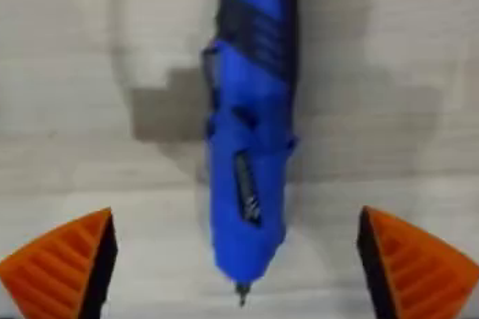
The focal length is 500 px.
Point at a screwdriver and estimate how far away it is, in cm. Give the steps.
Pixel: (245, 122)
Opposite edges: (207, 132), (293, 132)
Size in pixels = 293 - 207 = 86 px
Physical size ≈ 5.0 cm
Depth = focal length × physical size / size in pixels = 500 × 5.0 / 86 = 29.1 cm
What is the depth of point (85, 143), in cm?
32.6
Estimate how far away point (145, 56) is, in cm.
30.3
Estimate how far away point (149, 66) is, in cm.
30.6
